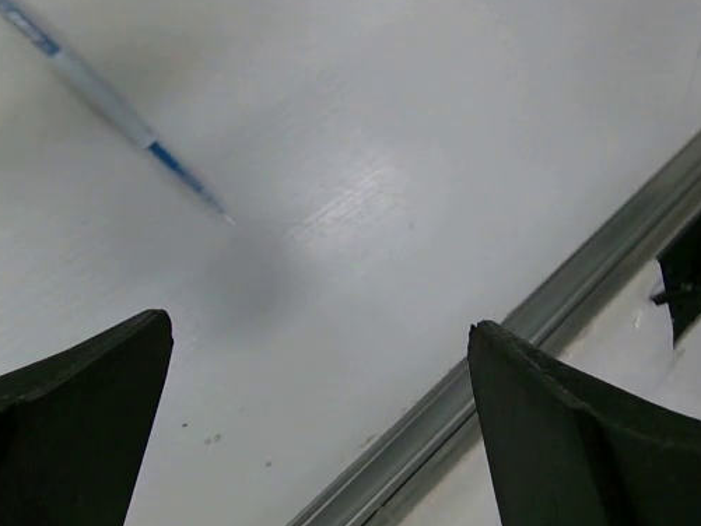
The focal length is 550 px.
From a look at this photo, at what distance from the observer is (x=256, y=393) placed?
11.64 inches

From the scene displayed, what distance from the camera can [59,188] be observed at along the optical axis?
0.22m

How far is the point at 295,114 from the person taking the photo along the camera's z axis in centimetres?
27.2

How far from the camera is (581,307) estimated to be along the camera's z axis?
438mm

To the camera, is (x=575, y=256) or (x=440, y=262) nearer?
(x=440, y=262)

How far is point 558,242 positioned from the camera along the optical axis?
0.41 m

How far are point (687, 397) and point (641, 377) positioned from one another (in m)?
0.12

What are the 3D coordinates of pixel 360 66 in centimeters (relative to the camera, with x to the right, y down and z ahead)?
(0.5, -10.2, 28.5)

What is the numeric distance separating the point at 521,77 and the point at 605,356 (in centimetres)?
24.7

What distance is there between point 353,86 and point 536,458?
22.9 centimetres

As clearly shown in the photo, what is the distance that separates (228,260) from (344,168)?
79 millimetres

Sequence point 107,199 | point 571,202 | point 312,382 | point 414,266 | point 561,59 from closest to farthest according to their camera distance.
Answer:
point 107,199 → point 312,382 → point 414,266 → point 561,59 → point 571,202

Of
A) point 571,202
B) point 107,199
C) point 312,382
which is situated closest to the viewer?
point 107,199

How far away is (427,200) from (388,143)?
0.04 m

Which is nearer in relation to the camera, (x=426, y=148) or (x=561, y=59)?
(x=426, y=148)

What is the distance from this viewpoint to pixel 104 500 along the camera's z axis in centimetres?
10.9

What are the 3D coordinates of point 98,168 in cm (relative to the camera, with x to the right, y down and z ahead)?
(-10.6, -4.0, 22.9)

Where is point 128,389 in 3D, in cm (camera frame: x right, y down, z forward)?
(-4.9, 2.8, 12.1)

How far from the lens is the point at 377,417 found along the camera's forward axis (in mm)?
347

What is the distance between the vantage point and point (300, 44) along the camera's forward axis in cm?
26.5

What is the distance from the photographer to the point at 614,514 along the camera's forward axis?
7.1 cm

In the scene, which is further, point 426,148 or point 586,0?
point 586,0

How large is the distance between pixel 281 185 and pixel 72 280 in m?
0.11
